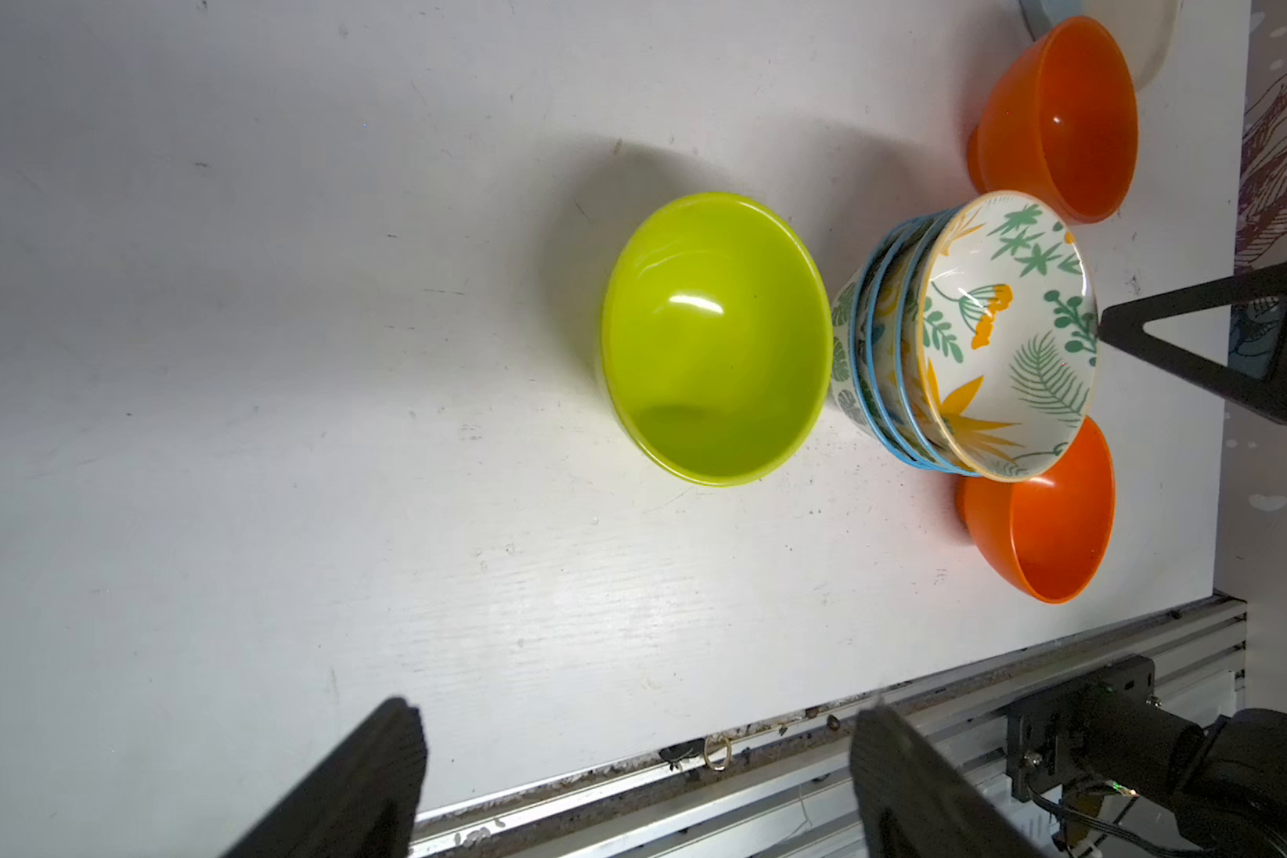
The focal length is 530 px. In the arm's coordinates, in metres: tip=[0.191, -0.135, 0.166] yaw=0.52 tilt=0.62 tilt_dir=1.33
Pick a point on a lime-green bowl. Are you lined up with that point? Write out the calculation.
Lime-green bowl: pixel (714, 338)
Spot straight below the gripper: (492, 539)
Offset right in the picture ≈ 0.104 m
Offset up in the picture ≈ 0.087 m
Picture right, in the arm's axes = (cos(yaw), sin(yaw)) = (cos(0.52), sin(0.52)) = (0.868, 0.497)
Picture up, in the arm's axes = (-sin(yaw), cos(yaw)) = (-0.497, 0.868)
Move = offset right × picture right + offset up × picture up = 0.104 × (0.868, 0.497) + 0.087 × (-0.497, 0.868) = (0.047, 0.127) m
Target = tip + move = (0.191, -0.135) + (0.047, 0.127) = (0.238, -0.008) m
Distance to move = √(0.047² + 0.127²) = 0.135 m
Lined up (within 0.02 m)? 0.135 ≥ 0.02, so no
